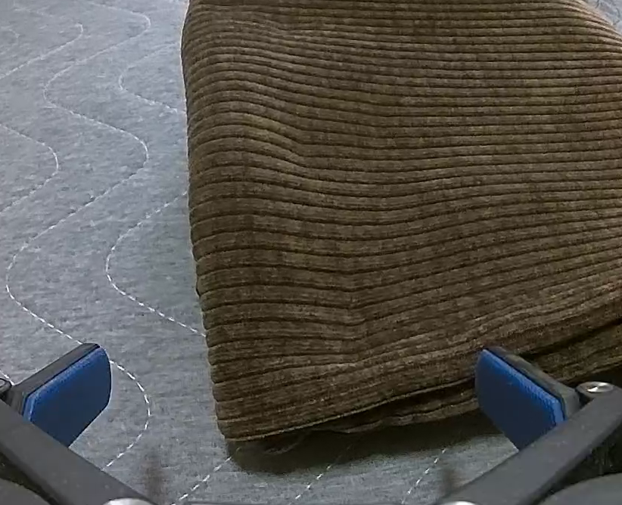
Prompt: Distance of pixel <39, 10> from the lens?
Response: ~48.8 cm

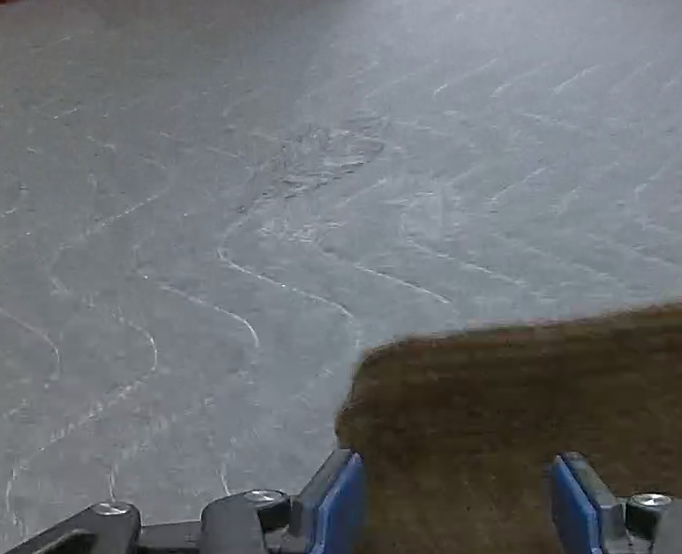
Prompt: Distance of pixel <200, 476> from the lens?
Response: ~36.0 cm

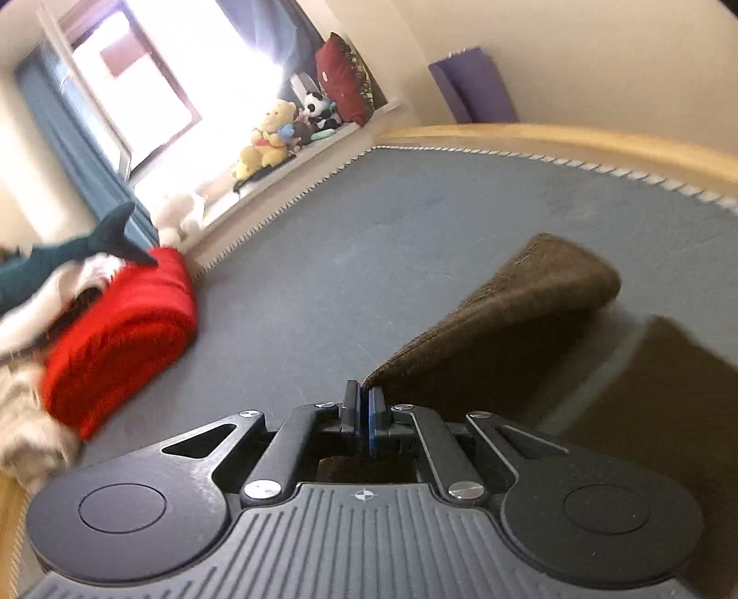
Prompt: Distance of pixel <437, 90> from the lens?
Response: ~133.6 cm

